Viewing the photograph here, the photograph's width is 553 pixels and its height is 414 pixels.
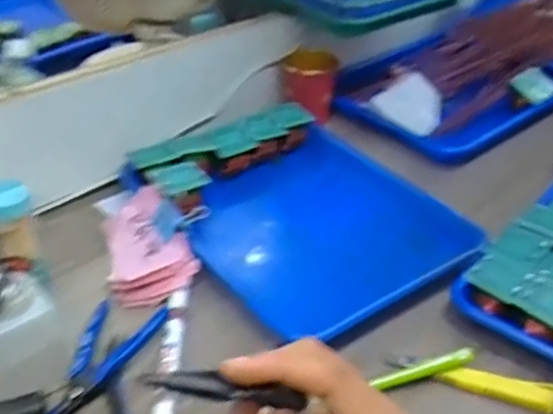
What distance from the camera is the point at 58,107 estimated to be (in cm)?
91.4

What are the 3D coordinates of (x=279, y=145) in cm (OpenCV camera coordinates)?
(0.4, -7.4, 80.2)

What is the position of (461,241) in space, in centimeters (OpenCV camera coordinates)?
(18.7, 3.5, 67.1)

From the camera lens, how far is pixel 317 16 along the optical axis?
2.818ft

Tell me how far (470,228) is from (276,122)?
0.835 ft

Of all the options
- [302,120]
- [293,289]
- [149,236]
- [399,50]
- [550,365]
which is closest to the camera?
[550,365]

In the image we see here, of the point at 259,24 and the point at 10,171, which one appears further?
the point at 10,171

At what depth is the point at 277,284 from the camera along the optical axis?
0.717m

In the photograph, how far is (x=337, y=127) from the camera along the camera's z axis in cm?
94.7

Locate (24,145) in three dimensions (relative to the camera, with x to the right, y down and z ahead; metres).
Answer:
(-0.358, -0.087, 0.947)

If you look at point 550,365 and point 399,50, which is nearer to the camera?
point 550,365

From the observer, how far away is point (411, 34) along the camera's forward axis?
3.060ft

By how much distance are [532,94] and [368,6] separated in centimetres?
35.9

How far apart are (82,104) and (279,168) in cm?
30.3

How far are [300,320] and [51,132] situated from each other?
48.1 centimetres

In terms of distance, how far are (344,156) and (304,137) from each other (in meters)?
0.061

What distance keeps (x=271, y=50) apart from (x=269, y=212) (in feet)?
0.821

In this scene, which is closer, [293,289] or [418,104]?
[293,289]

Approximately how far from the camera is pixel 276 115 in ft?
2.595

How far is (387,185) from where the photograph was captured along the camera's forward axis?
0.744 meters

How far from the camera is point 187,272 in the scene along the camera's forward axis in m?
0.578

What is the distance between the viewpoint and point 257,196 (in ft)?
2.521

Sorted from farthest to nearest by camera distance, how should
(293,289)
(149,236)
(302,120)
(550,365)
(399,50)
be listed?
(399,50) → (302,120) → (293,289) → (149,236) → (550,365)
